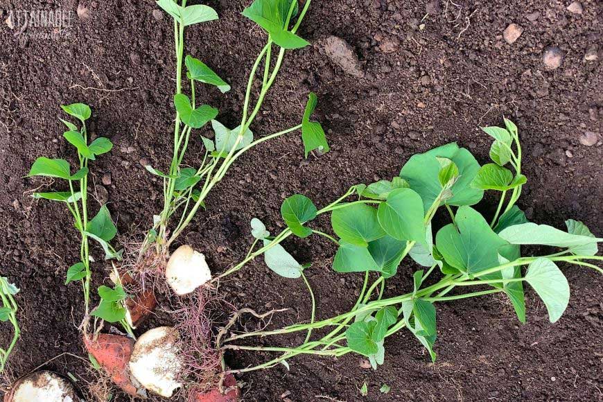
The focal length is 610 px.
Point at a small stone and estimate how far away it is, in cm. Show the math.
Pixel: (343, 55)
Edges: (326, 38), (362, 76)
Span in the image = √((362 − 326)² + (76 − 38)²) = 52 px
Actual span ≈ 5.4 cm
Depth = focal length × actual span ÷ span in the image = 610 × 5.4 ÷ 52 = 63.3 cm
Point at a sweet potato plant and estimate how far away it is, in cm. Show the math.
Pixel: (82, 209)
Edges: (65, 105), (102, 317)
Span in the image = √((102 − 65)² + (317 − 105)²) = 215 px
Actual span ≈ 22.7 cm
Depth = focal length × actual span ÷ span in the image = 610 × 22.7 ÷ 215 = 64.4 cm
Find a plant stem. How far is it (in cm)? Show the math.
Pixel: (312, 305)
Edges: (302, 270), (309, 339)
Span in the image = √((309 − 302)² + (339 − 270)²) = 69 px
Actual span ≈ 7.4 cm
Depth = focal length × actual span ÷ span in the image = 610 × 7.4 ÷ 69 = 65.4 cm
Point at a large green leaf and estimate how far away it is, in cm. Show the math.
Pixel: (430, 175)
Edges: (402, 168), (483, 191)
Span in the image = √((483 − 402)² + (191 − 168)²) = 84 px
Actual span ≈ 8.4 cm
Depth = focal length × actual span ÷ span in the image = 610 × 8.4 ÷ 84 = 61.0 cm
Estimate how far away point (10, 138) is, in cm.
67.1
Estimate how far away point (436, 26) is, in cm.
61.8
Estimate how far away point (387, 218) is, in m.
0.565
